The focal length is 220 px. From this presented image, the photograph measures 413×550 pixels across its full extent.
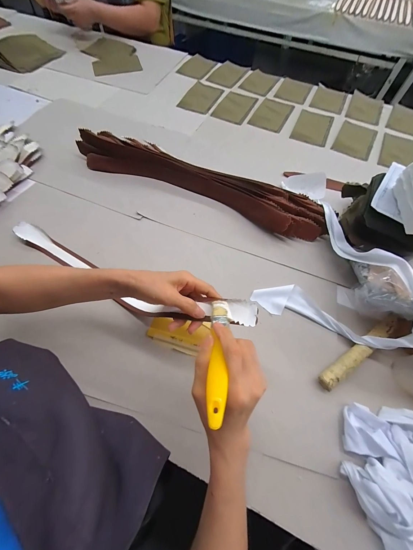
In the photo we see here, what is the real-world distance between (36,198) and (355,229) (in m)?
0.763

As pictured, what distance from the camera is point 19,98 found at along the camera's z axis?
2.536 feet

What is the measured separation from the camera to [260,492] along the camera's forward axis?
0.984 ft

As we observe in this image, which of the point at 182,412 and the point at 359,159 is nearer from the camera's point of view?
the point at 182,412

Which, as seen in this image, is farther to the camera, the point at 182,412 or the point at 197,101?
the point at 197,101

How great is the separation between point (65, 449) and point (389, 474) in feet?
1.361

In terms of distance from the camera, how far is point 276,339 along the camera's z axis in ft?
1.351

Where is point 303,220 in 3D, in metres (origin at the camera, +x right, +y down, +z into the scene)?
(0.222, -0.124, 0.498)

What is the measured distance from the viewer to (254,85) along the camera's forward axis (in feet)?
2.729

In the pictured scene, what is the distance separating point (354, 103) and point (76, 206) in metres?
0.980

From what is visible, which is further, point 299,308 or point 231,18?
point 231,18

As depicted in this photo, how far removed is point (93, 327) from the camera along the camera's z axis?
0.395 m

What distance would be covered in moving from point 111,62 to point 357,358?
1299 millimetres

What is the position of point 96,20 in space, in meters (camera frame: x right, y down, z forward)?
(-0.439, -1.015, 0.888)

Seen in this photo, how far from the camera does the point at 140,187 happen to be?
584 mm

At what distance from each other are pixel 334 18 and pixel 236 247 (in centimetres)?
165.3

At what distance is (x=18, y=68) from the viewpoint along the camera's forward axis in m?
0.796

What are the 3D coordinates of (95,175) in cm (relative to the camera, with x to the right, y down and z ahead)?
(-30.5, -27.4, 60.2)

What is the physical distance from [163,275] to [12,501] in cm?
24.4

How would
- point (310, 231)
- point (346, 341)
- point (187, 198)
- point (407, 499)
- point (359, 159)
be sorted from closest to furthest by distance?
point (407, 499) → point (346, 341) → point (310, 231) → point (187, 198) → point (359, 159)

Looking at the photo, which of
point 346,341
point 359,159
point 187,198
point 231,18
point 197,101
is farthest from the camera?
point 231,18

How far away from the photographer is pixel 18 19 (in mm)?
930

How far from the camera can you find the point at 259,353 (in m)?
0.400
